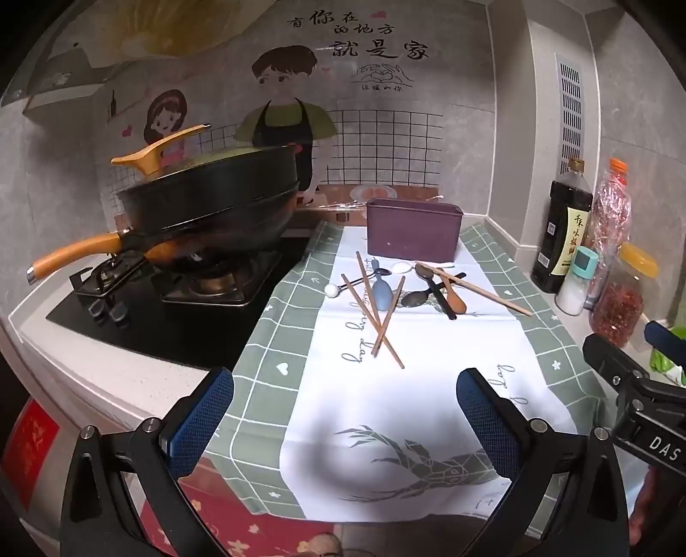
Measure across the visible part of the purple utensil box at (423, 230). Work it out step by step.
Physical span ~ 18.2 cm
Opposite edges: (366, 226), (459, 234)
Span in the image = sqrt((459 - 366)**2 + (234 - 226)**2) = 93 px
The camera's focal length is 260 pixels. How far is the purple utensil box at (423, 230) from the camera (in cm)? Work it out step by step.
Depth = focal length * physical span / span in the image = 260 * 18.2 / 93 = 50.9 cm
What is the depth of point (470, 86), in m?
0.446
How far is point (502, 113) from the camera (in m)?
0.441
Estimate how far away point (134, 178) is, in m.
0.644
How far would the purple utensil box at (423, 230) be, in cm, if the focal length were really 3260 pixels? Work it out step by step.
Depth = focal length * physical span / span in the image = 3260 * 18.2 / 93 = 638.0 cm
